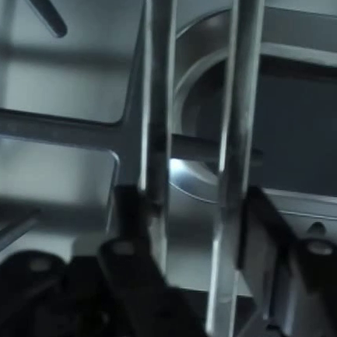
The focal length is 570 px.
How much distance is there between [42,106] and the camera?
298 mm

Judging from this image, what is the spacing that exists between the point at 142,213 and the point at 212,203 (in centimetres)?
21.1

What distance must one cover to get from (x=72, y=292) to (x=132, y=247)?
0.02 meters

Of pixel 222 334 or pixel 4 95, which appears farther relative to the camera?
pixel 4 95

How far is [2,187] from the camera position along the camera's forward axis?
348 millimetres

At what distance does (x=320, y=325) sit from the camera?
0.10m

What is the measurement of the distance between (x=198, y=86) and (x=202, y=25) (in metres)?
0.03

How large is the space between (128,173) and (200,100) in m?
0.07

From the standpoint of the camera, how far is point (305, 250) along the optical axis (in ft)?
0.43

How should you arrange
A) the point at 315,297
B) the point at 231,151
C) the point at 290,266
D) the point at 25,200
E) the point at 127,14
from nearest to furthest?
the point at 315,297 < the point at 290,266 < the point at 231,151 < the point at 127,14 < the point at 25,200

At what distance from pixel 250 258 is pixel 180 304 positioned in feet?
0.20

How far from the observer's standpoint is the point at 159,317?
0.10 meters

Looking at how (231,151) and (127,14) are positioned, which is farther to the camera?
(127,14)

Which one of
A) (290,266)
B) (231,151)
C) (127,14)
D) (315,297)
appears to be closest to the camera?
(315,297)

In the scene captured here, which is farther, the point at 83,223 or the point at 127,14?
the point at 83,223

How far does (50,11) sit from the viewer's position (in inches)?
8.99

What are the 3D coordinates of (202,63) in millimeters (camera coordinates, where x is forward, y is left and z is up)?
(310, -17, 56)

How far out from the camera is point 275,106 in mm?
307

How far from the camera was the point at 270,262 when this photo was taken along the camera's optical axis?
142 mm

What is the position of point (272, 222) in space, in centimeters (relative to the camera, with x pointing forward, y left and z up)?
(14.9, -2.5, -1.3)

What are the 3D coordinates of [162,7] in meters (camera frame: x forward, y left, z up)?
(0.151, 0.002, 0.042)

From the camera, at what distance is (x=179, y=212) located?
14.20 inches

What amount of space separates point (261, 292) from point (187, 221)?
0.701 ft
